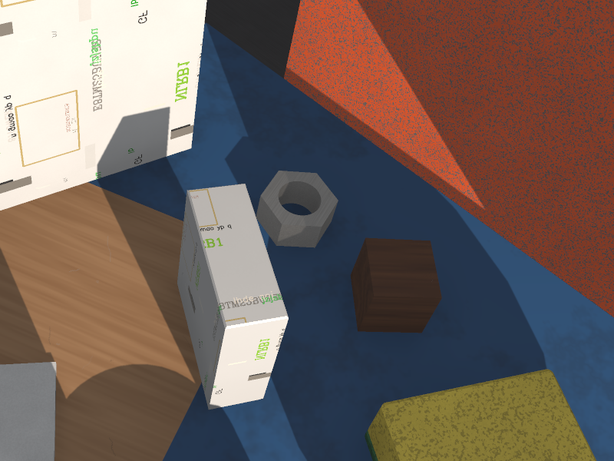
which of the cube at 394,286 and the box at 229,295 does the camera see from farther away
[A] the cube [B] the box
[A] the cube
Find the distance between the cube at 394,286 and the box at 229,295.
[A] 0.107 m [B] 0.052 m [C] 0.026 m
[A] 0.107 m
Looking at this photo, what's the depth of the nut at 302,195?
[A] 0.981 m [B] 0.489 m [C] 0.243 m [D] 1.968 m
[B] 0.489 m
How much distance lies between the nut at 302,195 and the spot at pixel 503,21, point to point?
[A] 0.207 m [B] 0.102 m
[A] 0.207 m
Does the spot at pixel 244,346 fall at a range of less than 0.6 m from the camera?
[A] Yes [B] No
[A] Yes
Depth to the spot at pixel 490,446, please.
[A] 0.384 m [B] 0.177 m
[A] 0.384 m
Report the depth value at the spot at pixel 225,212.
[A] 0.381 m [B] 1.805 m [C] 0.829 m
[A] 0.381 m
